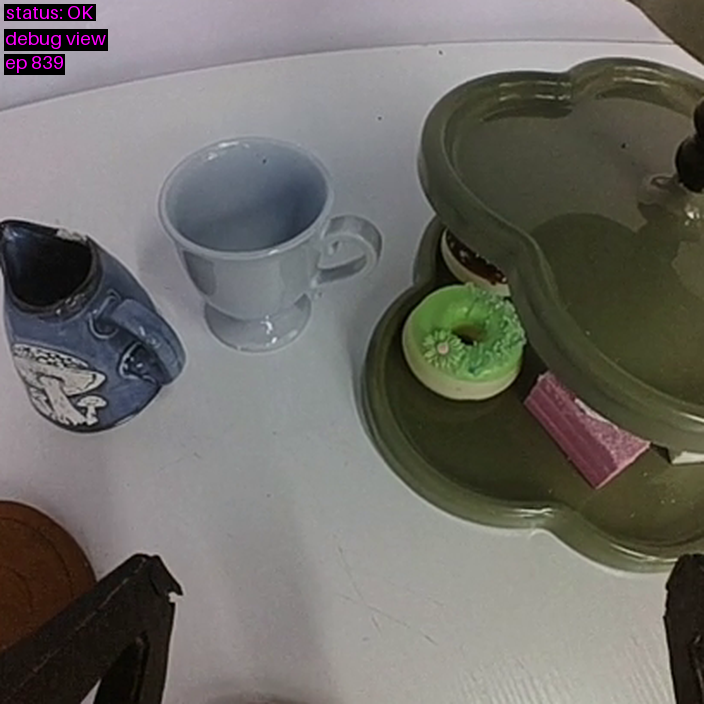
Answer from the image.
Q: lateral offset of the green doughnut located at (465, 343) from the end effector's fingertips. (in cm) 2.4 cm right, more or less.
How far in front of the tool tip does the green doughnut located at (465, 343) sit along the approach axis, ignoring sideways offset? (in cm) Roughly 22.1 cm.
